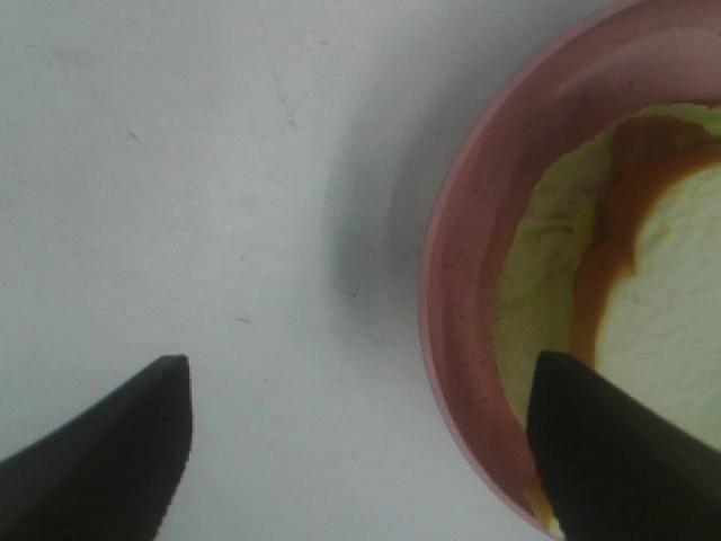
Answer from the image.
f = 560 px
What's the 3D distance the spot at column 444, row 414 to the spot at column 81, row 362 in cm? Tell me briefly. Straight-line distance, the spot at column 444, row 414 to the spot at column 81, row 362: 14.3cm.
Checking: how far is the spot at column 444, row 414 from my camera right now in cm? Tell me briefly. Relative to the camera, the spot at column 444, row 414 sits at a depth of 20.8cm.
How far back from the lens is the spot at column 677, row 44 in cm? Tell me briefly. Along the camera's viewing axis, the spot at column 677, row 44 is 19.5cm out.
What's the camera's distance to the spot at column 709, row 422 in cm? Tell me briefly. Measured from the camera, the spot at column 709, row 422 is 18.0cm away.
